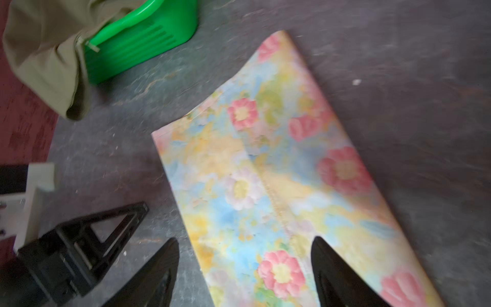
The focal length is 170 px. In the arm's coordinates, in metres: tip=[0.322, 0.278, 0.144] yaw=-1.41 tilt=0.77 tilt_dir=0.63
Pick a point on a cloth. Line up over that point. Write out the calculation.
Cloth: pixel (271, 182)
Where the gripper would land: (281, 215)
Gap right in the image ≈ -0.009 m
Gap up in the image ≈ 0.036 m
Image right, in the arm's axes = (cos(yaw), sin(yaw)) = (cos(-1.41), sin(-1.41)) = (0.160, -0.987)
Image up, in the arm's axes = (-sin(yaw), cos(yaw)) = (0.987, 0.160)
Move = gap right × image right + gap up × image up = -0.009 × (0.160, -0.987) + 0.036 × (0.987, 0.160) = (0.034, 0.015) m
New position = tip + move = (0.322, 0.278) + (0.034, 0.015) = (0.356, 0.293) m
Length of the move = √(0.034² + 0.015²) = 0.037 m
Lined up to begin with (within 0.02 m)? 0.037 ≥ 0.02, so no
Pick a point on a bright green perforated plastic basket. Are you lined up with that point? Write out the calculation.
Bright green perforated plastic basket: pixel (159, 26)
Where the gripper would land: (281, 215)
Gap right in the image ≈ -0.162 m
Gap up in the image ≈ 0.257 m
Image right, in the arm's axes = (cos(yaw), sin(yaw)) = (cos(-1.41), sin(-1.41)) = (0.160, -0.987)
Image up, in the arm's axes = (-sin(yaw), cos(yaw)) = (0.987, 0.160)
Move = gap right × image right + gap up × image up = -0.162 × (0.160, -0.987) + 0.257 × (0.987, 0.160) = (0.228, 0.201) m
New position = tip + move = (0.322, 0.278) + (0.228, 0.201) = (0.550, 0.479) m
Length of the move = √(0.228² + 0.201²) = 0.304 m
Lined up (within 0.02 m)? 0.304 ≥ 0.02, so no
